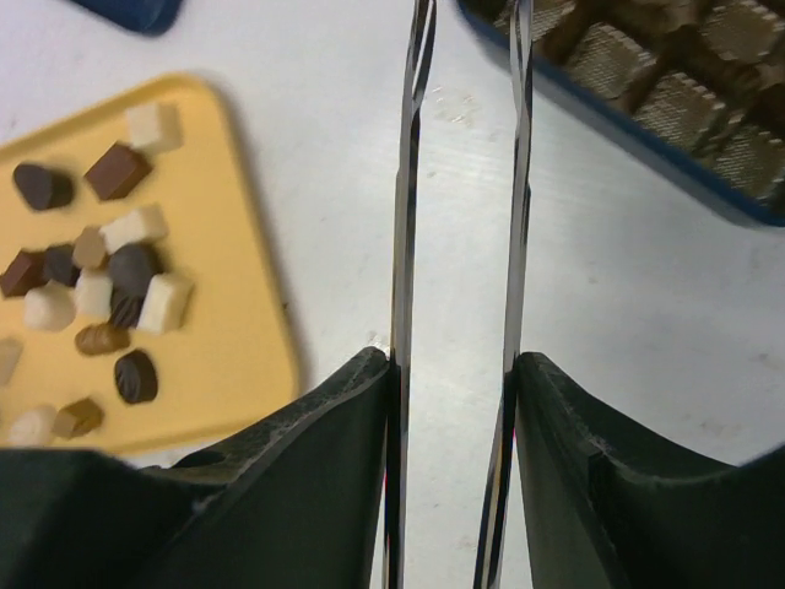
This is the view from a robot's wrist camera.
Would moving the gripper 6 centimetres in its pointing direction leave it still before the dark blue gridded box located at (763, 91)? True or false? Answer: true
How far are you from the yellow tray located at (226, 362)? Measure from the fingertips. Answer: 24.1 centimetres
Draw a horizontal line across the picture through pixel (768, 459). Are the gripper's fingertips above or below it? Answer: above
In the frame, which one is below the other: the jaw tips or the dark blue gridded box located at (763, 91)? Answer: the jaw tips
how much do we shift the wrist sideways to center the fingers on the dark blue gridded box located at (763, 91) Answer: right by 12.3 centimetres
